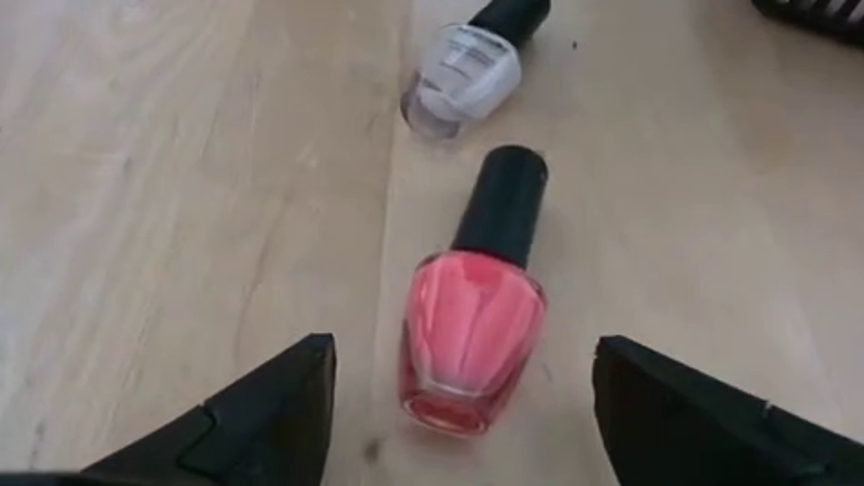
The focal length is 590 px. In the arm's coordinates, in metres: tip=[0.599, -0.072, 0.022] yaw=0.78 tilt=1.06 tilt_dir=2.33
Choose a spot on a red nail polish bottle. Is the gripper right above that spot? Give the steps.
Red nail polish bottle: at (475, 313)
Spot straight below the gripper: (462, 355)
Offset right in the image ≈ 0.001 m
Offset up in the image ≈ 0.001 m
Image right, in the arm's axes = (cos(yaw), sin(yaw)) = (cos(0.78), sin(0.78)) = (0.711, 0.703)
Image up, in the arm's axes = (-sin(yaw), cos(yaw)) = (-0.703, 0.711)
Move = offset right · image right + offset up · image up = 0.001 · (0.711, 0.703) + 0.001 · (-0.703, 0.711) = (0.000, 0.001) m
Goal = tip + move = (0.599, -0.072) + (0.000, 0.001) = (0.599, -0.071) m
Distance to move = √(0.000² + 0.001²) = 0.001 m
Lined up (within 0.02 m)? 0.001 < 0.02, so yes
